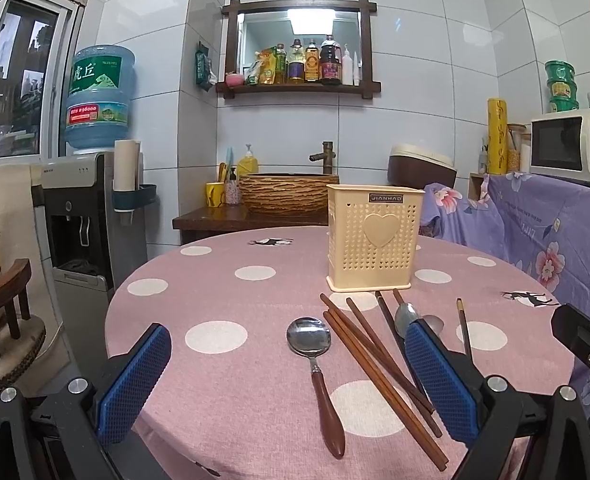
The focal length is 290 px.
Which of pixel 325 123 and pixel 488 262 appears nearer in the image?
pixel 488 262

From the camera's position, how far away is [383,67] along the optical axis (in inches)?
47.28

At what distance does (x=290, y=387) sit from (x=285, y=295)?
0.641 ft

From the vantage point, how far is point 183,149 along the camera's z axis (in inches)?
40.66

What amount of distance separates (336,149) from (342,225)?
1.02 meters

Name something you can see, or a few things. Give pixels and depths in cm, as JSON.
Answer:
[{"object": "round table", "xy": [211, 301], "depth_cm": 39.4}]

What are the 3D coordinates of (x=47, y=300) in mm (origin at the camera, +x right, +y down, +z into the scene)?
(-974, 238, 824)

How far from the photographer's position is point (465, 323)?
0.32 meters

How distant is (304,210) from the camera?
100.1cm

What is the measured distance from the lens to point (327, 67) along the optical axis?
1.12m

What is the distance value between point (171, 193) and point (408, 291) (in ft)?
3.02

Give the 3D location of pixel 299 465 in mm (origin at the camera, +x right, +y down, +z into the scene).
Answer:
(4, 151, 153)

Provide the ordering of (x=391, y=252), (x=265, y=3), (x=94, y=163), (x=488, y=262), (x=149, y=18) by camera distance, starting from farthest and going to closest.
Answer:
(x=265, y=3) > (x=149, y=18) > (x=94, y=163) > (x=488, y=262) > (x=391, y=252)

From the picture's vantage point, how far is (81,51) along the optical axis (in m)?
0.67

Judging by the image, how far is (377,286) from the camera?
438mm

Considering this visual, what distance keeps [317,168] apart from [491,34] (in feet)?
4.38

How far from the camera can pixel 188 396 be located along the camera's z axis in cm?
21.3

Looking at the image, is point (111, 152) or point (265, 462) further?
point (111, 152)
